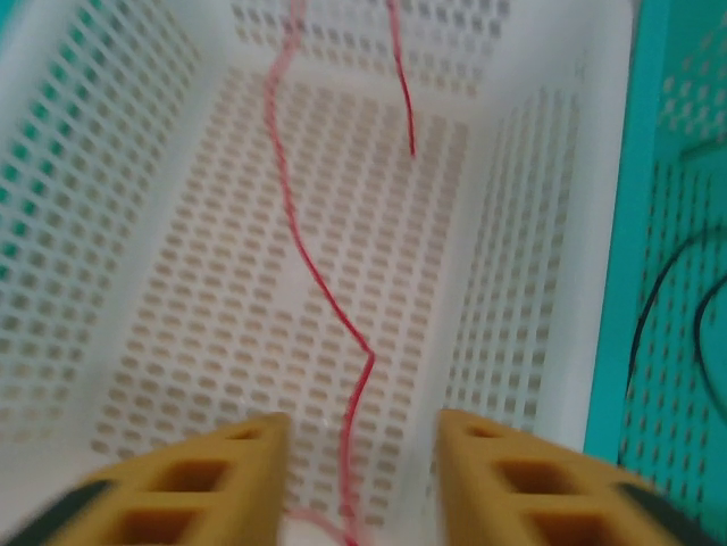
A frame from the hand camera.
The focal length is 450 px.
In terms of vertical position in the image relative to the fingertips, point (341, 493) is further down.
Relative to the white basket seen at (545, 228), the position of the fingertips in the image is lower.
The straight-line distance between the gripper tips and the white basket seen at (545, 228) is 15 cm.
